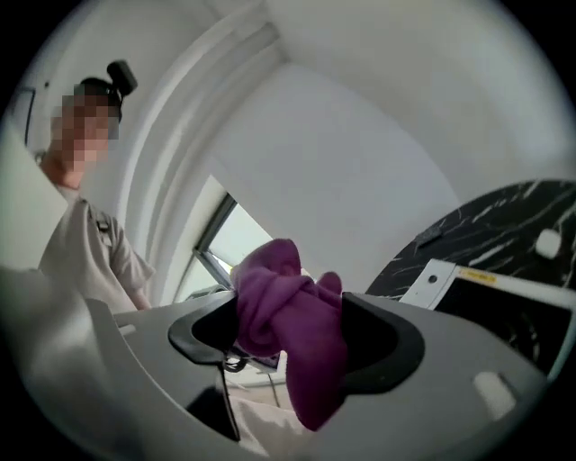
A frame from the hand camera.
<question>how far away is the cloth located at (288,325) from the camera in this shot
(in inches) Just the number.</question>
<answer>2.7</answer>
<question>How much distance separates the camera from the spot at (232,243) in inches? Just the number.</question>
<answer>54.0</answer>
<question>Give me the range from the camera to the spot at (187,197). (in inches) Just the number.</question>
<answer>37.0</answer>
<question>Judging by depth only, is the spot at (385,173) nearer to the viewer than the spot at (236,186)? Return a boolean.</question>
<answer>True</answer>
